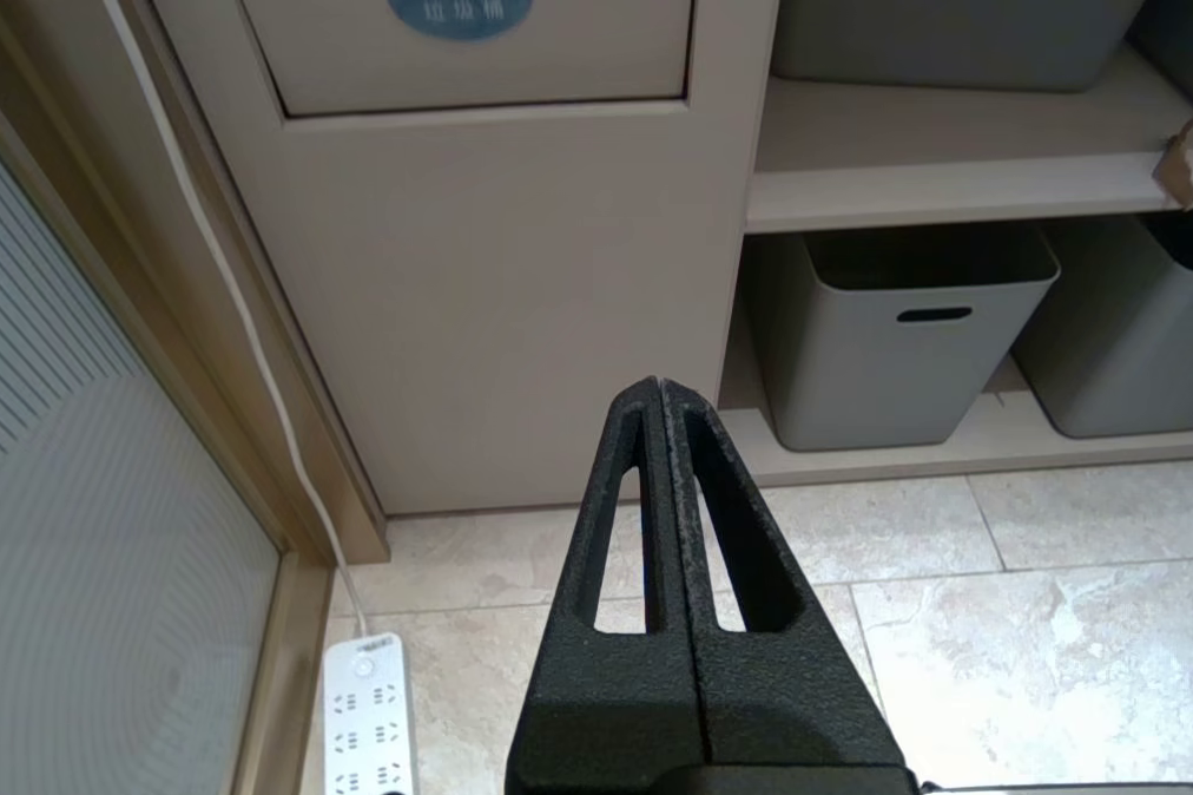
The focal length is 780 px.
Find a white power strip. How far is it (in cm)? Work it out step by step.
Pixel: (364, 676)
Edge pixels: (324, 733), (411, 732)
Size in pixels = sqrt((411 - 324)**2 + (733 - 732)**2) = 87 px
Actual size ~ 9.5 cm
Depth = focal length * actual size / size in pixels = 780 * 9.5 / 87 = 85.2 cm
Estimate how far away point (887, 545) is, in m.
0.99
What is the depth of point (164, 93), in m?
0.51
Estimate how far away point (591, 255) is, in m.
0.68
